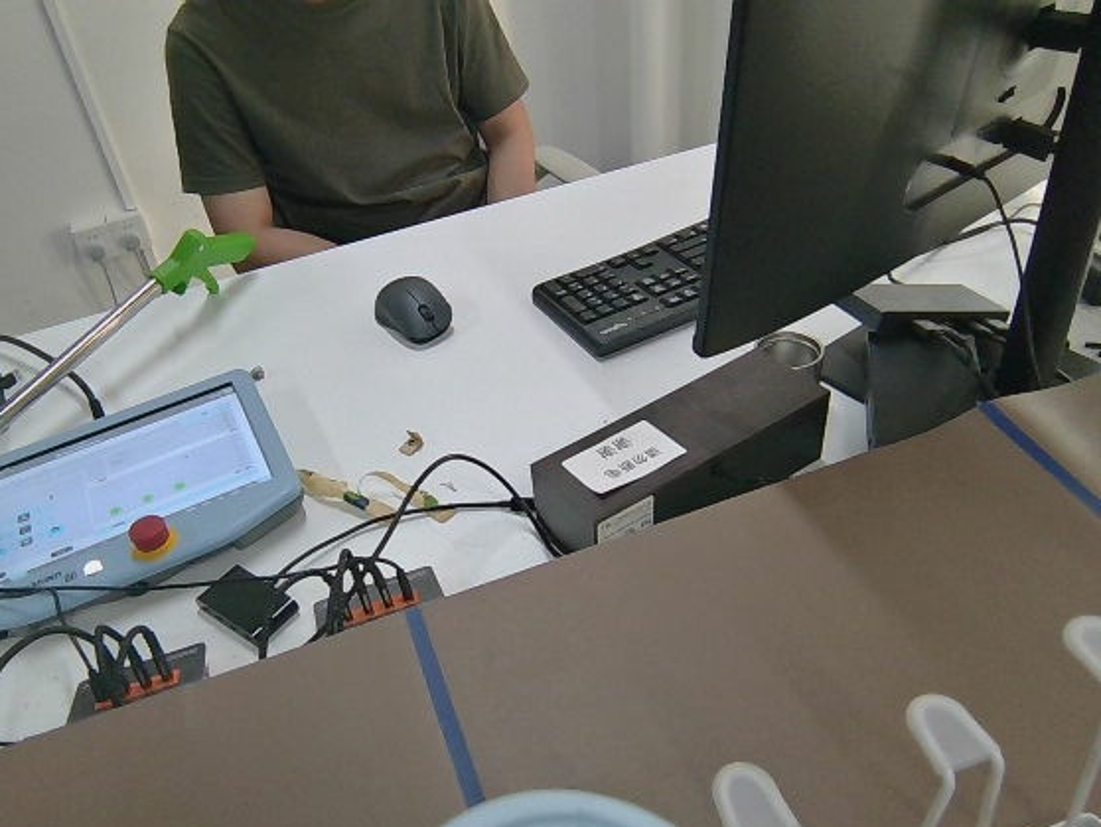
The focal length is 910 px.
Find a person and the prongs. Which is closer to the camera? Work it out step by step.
Person: pixel (350, 99), depth ≈ 124.9 cm
Prongs: pixel (955, 749), depth ≈ 27.6 cm
Comparison: 27.6 < 124.9
Answer: prongs
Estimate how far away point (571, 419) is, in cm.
82.3
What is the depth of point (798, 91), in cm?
52.8
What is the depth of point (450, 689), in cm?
50.0
